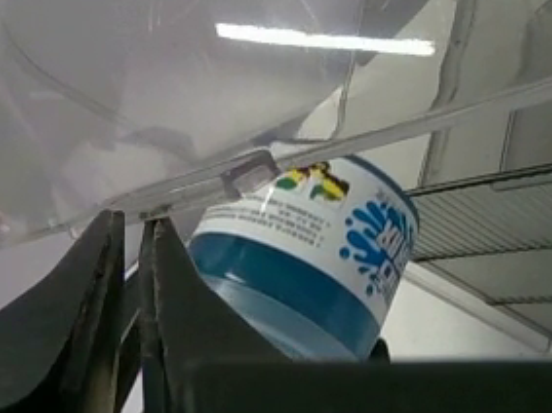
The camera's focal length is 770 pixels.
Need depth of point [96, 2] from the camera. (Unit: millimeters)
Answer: Point [96, 2] sits about 243 mm away.
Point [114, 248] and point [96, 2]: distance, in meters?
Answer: About 0.147 m, straight-line.
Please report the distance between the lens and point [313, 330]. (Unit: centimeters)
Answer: Depth: 21.9 cm.
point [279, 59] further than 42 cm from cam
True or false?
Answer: false
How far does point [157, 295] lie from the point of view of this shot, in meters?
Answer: It's about 0.102 m away.
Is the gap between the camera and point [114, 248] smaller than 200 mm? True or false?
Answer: true
